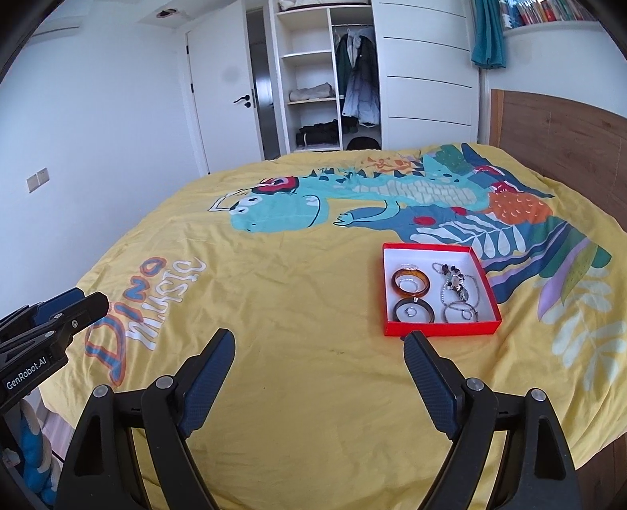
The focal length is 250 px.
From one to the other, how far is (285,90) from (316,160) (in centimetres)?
75.6

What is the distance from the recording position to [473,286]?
16.26 inches

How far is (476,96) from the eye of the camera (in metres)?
1.19

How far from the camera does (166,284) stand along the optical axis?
515 millimetres

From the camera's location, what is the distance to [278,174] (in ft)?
3.56

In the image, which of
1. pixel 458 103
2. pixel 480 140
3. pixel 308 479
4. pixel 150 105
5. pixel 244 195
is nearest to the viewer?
pixel 308 479

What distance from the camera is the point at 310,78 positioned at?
5.711 feet

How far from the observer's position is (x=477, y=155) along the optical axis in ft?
2.91

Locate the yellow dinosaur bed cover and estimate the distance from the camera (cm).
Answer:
(274, 273), 52.5 cm

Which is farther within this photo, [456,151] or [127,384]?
[456,151]

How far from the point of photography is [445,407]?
0.07 m

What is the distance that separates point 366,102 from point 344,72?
0.924 ft

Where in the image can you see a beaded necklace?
(454, 279)

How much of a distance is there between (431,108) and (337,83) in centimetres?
66.5

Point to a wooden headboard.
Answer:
[563, 141]

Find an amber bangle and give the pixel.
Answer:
(410, 280)

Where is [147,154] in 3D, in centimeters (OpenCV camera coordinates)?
(-138.6, -85.7, 160.6)

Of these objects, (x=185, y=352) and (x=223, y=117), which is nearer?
(x=185, y=352)

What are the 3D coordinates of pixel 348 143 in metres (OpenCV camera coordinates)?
(0.296, -0.972, 1.986)

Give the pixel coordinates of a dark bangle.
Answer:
(413,310)

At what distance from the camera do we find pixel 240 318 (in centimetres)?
42.6

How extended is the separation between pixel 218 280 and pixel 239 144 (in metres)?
1.83

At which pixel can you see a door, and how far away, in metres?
(222,93), 1.734 metres
